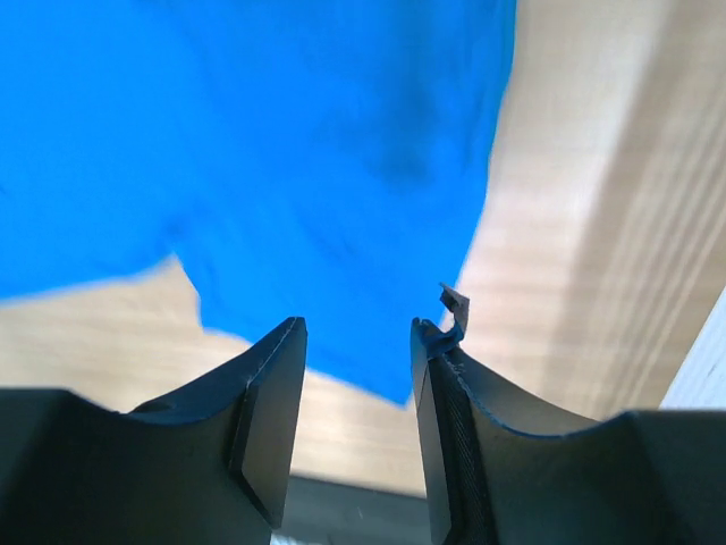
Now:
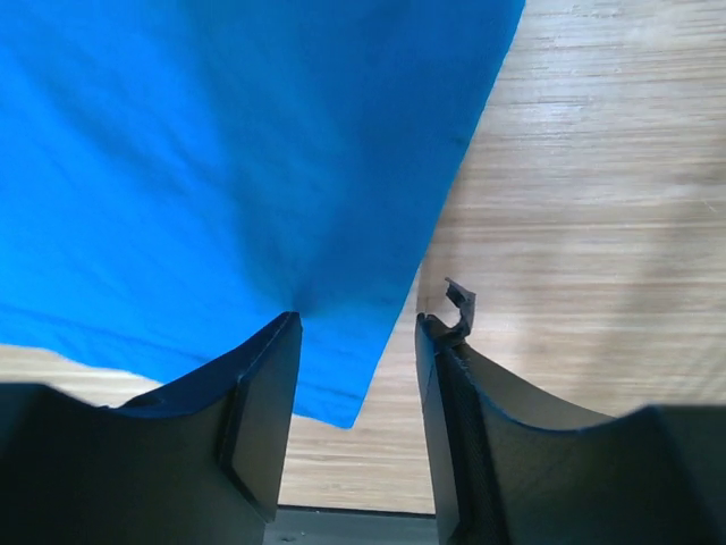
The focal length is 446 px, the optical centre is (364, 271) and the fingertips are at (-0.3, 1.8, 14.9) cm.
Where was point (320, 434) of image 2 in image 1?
[381, 414]
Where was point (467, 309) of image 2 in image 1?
[461, 314]
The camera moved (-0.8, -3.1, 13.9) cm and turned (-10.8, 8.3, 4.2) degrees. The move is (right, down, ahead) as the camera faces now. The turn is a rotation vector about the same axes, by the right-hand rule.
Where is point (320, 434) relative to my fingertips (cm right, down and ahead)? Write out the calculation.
Same point in image 1: (381, 414)
Lens distortion: small
Corrected for the turn = (381, 414) rotated by (10.8, -8.3, -4.2) degrees = (324, 327)
Shift in y = 327 − 434 = -107 px
Pixels from centre = 327 − 271 = 56 px
Depth = (focal length × move down − pixels from centre × move ahead) ÷ shift = (446 × (-3.1) − 56 × 13.9) ÷ (-107) = (-1382.6 − 778.4) ÷ (-107) = -2161 ÷ (-107) = 20.2 cm
Right of the camera = (x − centre x) × depth ÷ focal length = (320 − 364) × 20.2 ÷ 446 = -2.0 cm
Down from the camera = (y − centre y) × depth ÷ focal length = (434 − 271) × 20.2 ÷ 446 = 7.4 cm
Offset = (right, down, depth) − fingertips = (-2.0, 7.4, 20.2) − (-0.3, 1.8, 14.9) = (-1.7, 5.6, 5.3) cm
Between the fingers? no
